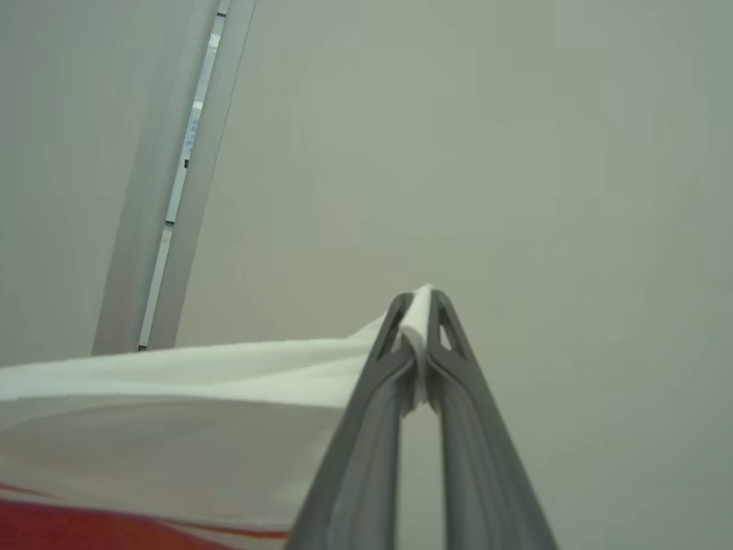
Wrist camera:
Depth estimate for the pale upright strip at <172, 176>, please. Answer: 42.6 cm
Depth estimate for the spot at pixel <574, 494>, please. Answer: 39.0 cm
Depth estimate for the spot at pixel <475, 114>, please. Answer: 40.7 cm
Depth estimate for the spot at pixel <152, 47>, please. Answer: 42.2 cm
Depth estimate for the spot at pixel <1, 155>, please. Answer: 43.2 cm
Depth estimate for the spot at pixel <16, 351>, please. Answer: 43.3 cm
